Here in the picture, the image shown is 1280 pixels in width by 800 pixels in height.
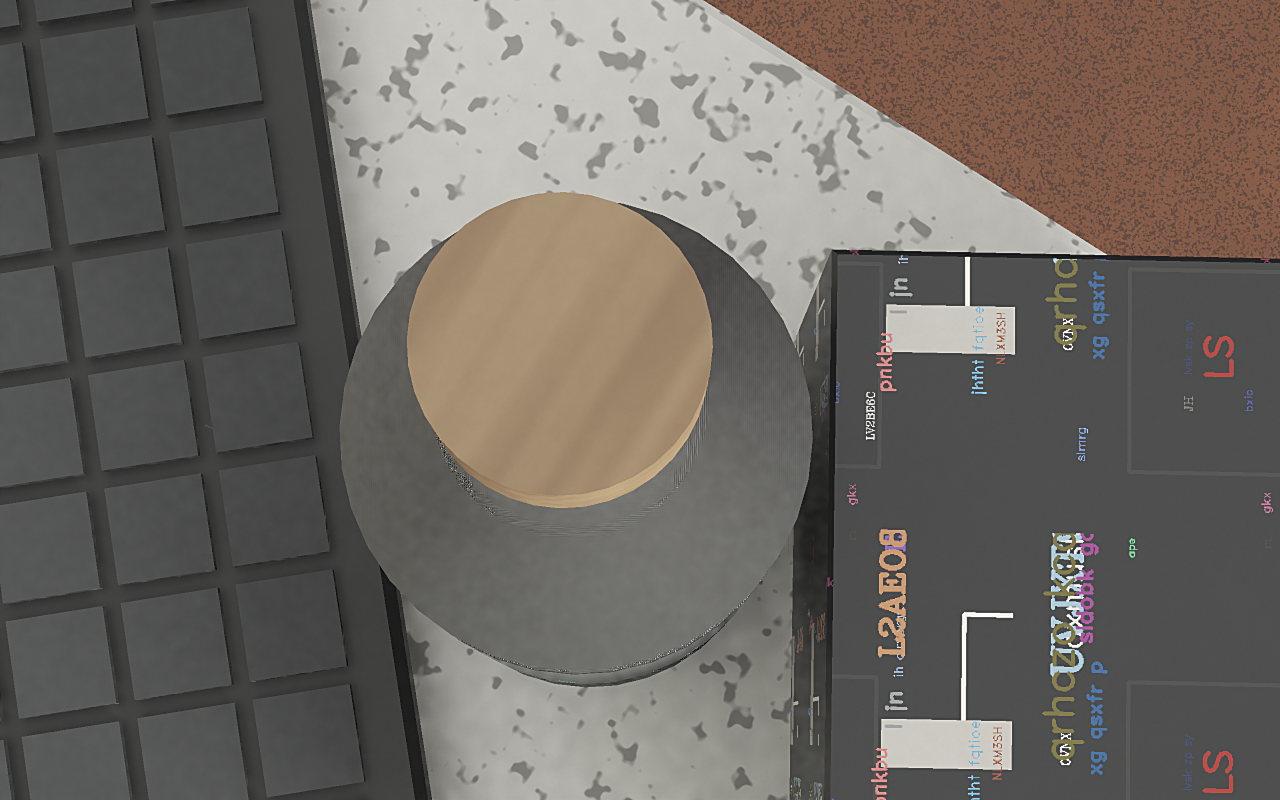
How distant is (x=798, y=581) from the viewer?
1.718 ft

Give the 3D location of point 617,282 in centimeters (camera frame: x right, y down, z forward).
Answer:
(-0.2, -1.2, 31.6)

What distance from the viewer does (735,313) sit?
0.391 metres

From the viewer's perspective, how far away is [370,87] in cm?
55.2

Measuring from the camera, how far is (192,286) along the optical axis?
1.744 ft

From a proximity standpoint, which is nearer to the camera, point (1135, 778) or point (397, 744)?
point (1135, 778)

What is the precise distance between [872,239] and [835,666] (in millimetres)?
125

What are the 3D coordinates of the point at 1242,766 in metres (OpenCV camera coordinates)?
(0.083, 0.050, 0.442)

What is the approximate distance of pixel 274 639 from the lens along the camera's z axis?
20.69 inches

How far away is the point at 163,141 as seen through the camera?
53.7cm

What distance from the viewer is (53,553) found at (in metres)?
0.527

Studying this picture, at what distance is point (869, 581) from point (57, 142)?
6.80 inches

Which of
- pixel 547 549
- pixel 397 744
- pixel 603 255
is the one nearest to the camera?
pixel 603 255

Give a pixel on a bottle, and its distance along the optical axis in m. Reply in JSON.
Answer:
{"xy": [576, 438], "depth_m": 0.314}

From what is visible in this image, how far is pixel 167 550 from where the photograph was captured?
0.527 m

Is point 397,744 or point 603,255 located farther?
point 397,744

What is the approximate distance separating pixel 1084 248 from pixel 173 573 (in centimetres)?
16.4

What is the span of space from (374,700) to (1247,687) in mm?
153
